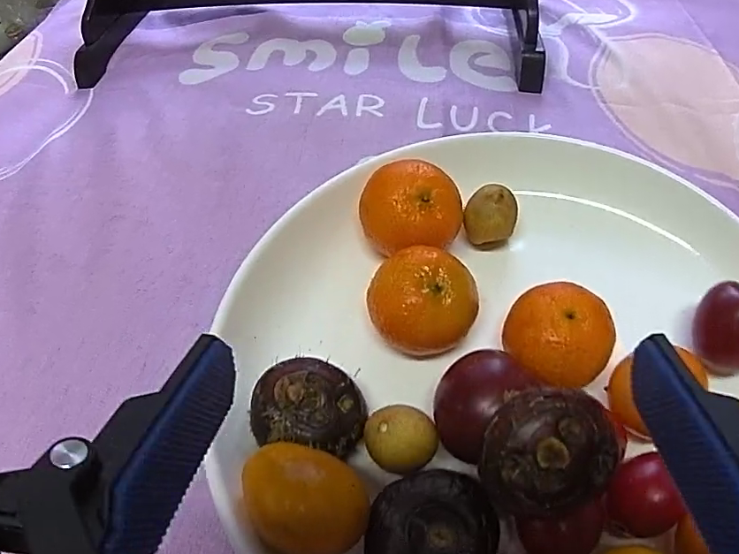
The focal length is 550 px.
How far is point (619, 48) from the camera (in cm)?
39.5
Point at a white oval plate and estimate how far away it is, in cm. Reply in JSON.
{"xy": [604, 219], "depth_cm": 26.3}
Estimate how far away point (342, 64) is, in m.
0.363
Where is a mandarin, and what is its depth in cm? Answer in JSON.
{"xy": [412, 203], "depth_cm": 22.6}
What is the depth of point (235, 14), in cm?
41.1
